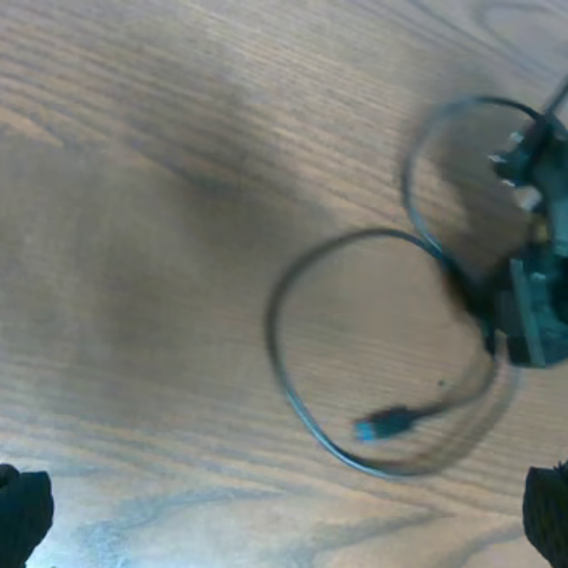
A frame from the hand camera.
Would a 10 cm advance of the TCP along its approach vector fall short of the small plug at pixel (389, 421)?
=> yes
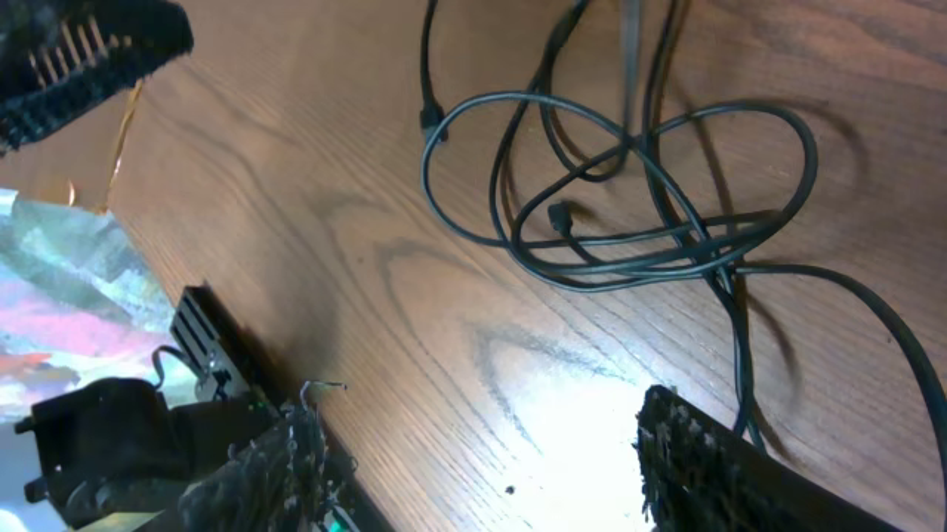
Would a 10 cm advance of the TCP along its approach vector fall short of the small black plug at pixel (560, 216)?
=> yes
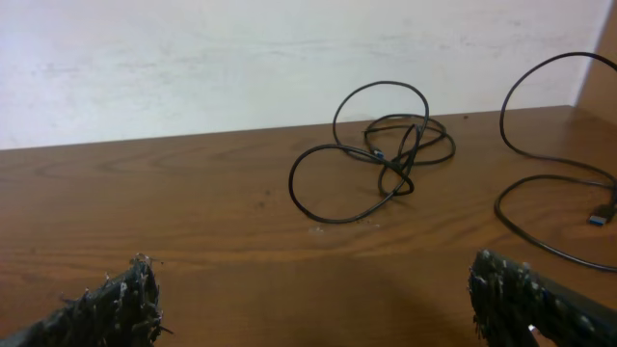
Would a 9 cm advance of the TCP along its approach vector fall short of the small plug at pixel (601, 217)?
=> yes
